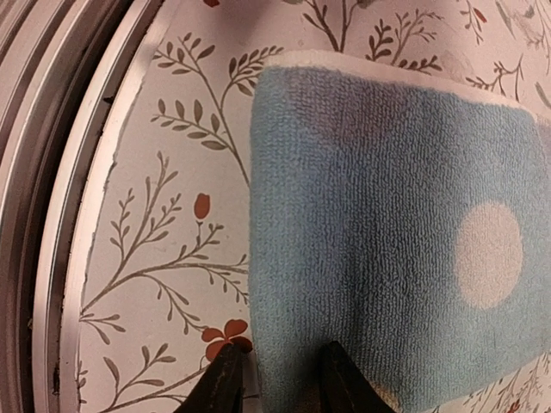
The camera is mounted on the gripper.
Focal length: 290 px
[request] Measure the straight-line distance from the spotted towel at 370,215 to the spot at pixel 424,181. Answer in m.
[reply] That's roughly 0.026 m.
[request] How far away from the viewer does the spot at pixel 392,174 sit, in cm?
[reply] Approximately 9.4 cm.
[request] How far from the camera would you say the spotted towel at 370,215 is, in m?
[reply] Estimated at 0.092 m.
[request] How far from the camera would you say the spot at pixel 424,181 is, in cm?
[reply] Maybe 9.6 cm.
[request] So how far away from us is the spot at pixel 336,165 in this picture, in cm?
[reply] About 9.0 cm.
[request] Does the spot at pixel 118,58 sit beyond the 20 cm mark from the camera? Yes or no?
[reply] no
